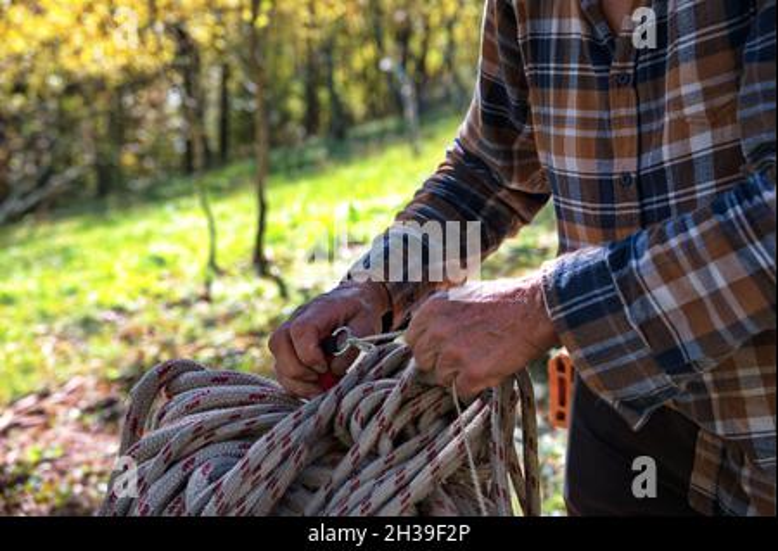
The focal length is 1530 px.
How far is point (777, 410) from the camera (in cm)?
129.1
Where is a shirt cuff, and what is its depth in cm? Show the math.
Position in the image: (604, 335)
Edges: (561, 258), (649, 417)
Size in the image = √((649 - 561)² + (417 - 258)²) = 182 px
True size ≈ 14.9 cm
Distance from the camera = focal length × true size / size in the image = 1530 × 14.9 / 182 = 125.3 cm
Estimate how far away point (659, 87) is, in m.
1.348
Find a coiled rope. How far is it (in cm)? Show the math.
Position in the image: (325, 443)
Edges: (121, 443), (536, 446)
Size in the image = √((536 - 121)² + (446 - 443)²) = 415 px
True size ≈ 35.3 cm
Distance from the camera = focal length × true size / size in the image = 1530 × 35.3 / 415 = 130.1 cm
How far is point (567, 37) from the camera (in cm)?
142.8
